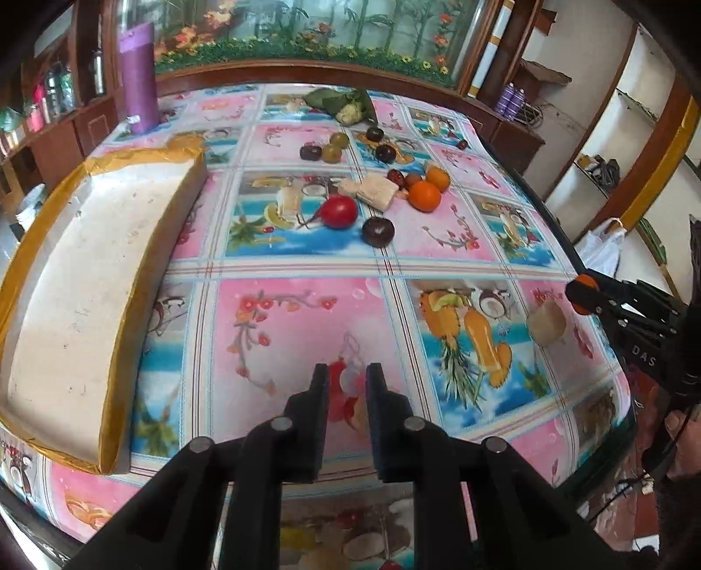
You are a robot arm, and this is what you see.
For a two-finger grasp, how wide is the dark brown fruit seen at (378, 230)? 0.028 m
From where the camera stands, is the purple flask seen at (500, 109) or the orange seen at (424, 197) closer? the orange
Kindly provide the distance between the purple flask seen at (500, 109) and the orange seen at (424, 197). 1.410 m
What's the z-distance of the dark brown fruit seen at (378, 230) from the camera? 0.217 m
